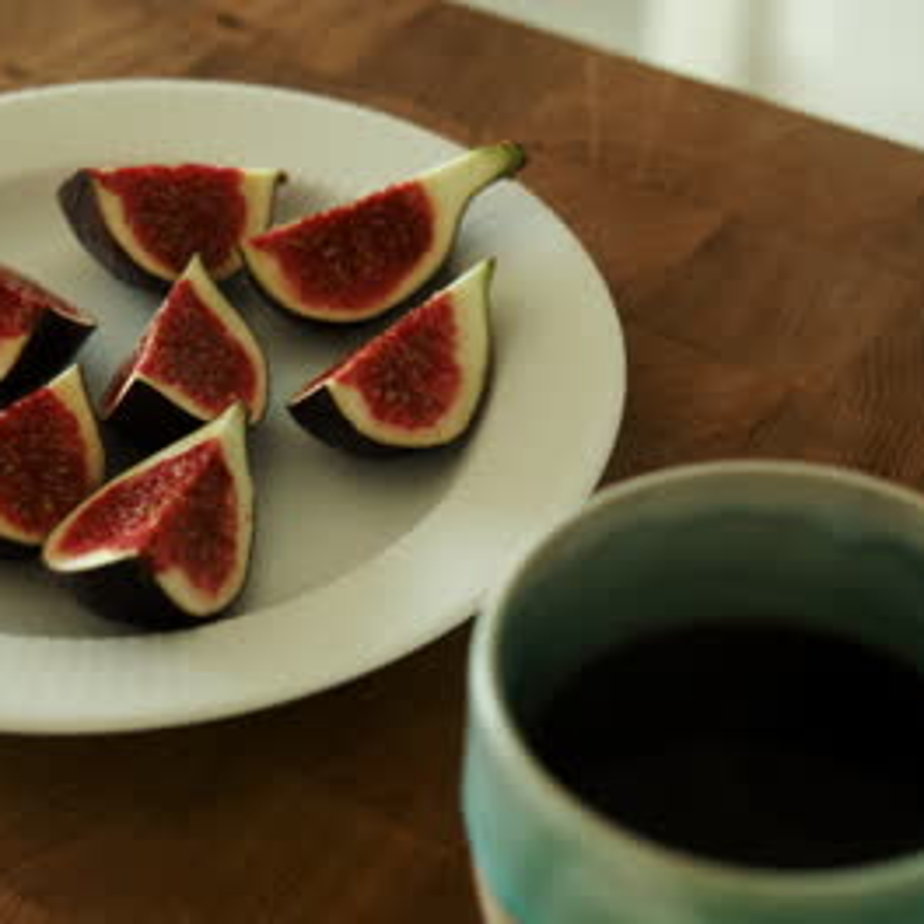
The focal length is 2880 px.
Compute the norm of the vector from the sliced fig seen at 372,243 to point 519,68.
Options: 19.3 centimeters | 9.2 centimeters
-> 9.2 centimeters
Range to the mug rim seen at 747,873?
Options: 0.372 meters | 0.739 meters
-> 0.372 meters
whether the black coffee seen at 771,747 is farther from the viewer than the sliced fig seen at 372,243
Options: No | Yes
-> No
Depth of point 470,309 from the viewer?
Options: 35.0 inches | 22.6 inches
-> 22.6 inches
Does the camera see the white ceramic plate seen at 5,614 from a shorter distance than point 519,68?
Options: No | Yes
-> Yes
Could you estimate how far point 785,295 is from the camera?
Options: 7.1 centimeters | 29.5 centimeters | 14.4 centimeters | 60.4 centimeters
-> 60.4 centimeters
